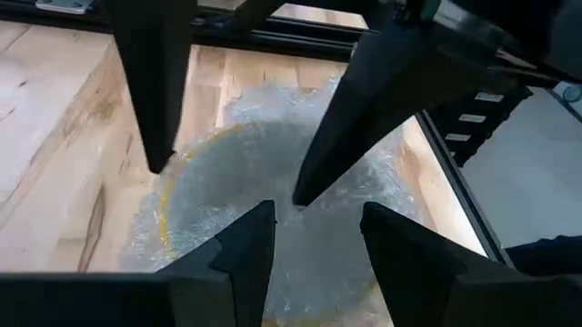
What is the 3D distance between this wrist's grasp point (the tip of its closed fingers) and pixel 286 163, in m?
0.030

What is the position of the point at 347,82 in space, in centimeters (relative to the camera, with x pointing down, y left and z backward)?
(-3.1, -2.0, -10.8)

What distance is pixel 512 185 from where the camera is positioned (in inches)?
53.60

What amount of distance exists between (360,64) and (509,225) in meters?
1.420

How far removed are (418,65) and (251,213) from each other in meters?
0.064

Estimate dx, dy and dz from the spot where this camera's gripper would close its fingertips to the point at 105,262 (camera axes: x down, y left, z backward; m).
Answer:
(0.041, 0.129, -0.075)

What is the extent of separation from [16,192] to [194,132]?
133 millimetres

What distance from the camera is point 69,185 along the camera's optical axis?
215 mm

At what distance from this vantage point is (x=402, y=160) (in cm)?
29.9

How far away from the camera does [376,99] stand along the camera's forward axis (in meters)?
0.089

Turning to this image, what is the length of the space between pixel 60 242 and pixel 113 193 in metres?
0.045

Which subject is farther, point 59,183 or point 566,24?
point 59,183

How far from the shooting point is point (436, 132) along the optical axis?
1.120 ft

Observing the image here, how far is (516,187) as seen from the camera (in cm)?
135.6

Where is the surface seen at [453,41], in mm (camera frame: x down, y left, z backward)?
(-35, -44, -80)

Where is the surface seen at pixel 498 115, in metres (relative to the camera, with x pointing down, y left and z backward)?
(-0.084, -0.335, -0.477)

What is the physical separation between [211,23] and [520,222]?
141.4cm

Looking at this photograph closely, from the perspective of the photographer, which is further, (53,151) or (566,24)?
(53,151)

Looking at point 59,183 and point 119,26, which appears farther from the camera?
point 59,183

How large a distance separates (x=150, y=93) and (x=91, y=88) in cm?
26.0

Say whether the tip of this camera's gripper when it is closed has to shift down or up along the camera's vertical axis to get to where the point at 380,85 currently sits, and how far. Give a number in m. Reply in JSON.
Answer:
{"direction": "up", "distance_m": 0.043}

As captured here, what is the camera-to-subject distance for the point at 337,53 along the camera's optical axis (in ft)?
1.319

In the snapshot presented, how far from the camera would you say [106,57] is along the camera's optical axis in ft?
1.063

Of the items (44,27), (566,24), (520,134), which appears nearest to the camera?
(566,24)

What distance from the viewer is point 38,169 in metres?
0.219

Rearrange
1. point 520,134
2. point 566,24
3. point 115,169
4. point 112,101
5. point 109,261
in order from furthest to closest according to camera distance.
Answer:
point 520,134 > point 112,101 > point 115,169 > point 109,261 > point 566,24

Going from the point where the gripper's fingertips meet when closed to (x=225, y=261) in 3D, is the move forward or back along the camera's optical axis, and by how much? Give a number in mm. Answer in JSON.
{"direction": "back", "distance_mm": 46}
